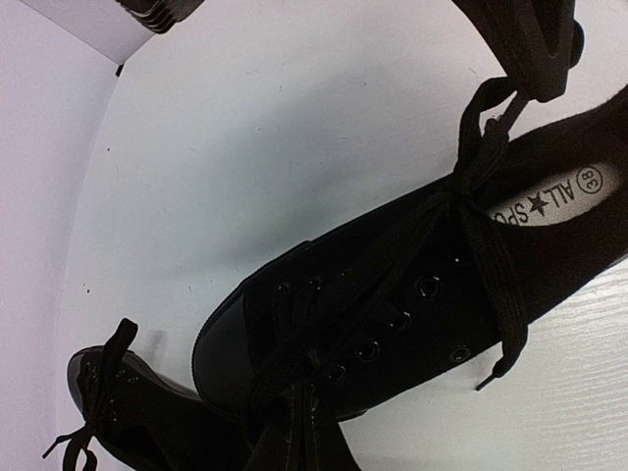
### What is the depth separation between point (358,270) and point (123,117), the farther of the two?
Around 34.3 centimetres, I think.

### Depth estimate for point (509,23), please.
The depth is 6.9 centimetres.

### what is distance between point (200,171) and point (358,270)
I get 21.5 centimetres.

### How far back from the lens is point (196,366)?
Close to 15.7 centimetres.

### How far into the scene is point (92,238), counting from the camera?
About 38.4 centimetres.

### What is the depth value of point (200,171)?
The camera is 28.1 centimetres from point (200,171).

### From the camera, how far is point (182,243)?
Looks like 26.6 centimetres.

